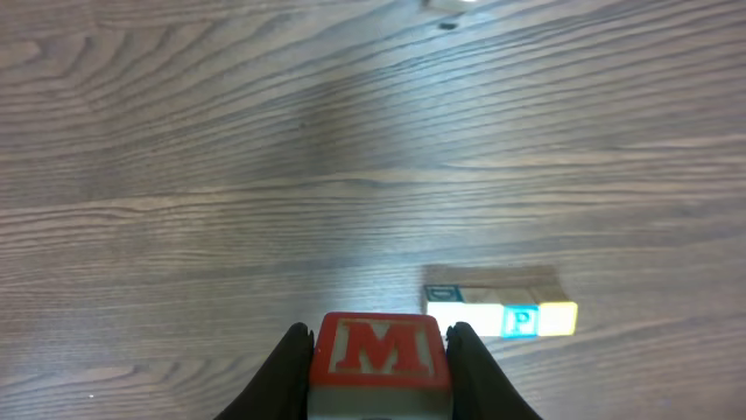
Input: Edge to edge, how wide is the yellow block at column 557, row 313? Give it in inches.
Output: 1.2 in
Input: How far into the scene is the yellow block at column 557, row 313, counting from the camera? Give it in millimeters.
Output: 307 mm
